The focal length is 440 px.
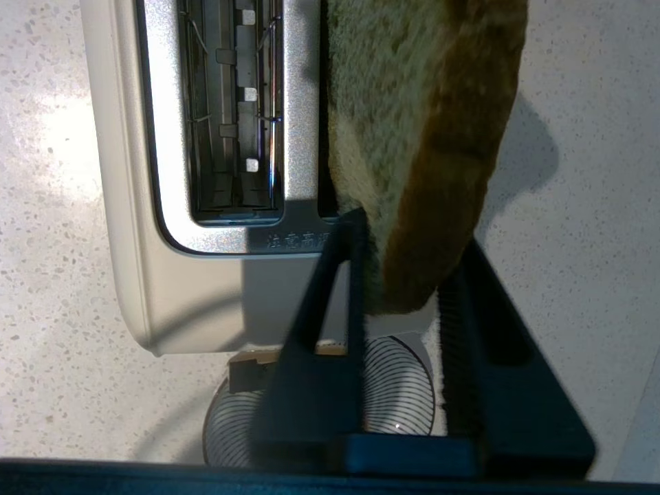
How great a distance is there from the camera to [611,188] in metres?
0.38

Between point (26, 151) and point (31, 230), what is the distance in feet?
0.16

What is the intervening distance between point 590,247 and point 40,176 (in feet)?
1.42

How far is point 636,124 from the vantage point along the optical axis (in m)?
0.36

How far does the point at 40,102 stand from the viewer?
0.26m

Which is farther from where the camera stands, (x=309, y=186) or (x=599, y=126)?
(x=599, y=126)

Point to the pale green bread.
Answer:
(424,137)

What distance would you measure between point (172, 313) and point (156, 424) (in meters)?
0.24

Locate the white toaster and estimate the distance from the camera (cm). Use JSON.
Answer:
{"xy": [121, 207], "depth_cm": 14.4}

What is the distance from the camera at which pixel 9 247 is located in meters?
0.29

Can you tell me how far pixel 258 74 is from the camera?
7.49 inches

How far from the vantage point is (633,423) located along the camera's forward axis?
47.8 centimetres

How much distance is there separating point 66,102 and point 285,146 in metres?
0.18

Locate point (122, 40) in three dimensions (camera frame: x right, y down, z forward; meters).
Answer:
(-0.059, -0.059, 0.128)

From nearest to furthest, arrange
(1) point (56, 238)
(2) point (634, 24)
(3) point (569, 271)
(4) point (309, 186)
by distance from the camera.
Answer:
(4) point (309, 186) → (1) point (56, 238) → (2) point (634, 24) → (3) point (569, 271)

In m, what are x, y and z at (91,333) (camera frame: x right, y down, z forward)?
(-0.166, 0.060, 0.316)

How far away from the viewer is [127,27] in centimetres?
12.7

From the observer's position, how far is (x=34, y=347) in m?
0.31

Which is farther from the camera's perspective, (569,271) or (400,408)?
(569,271)
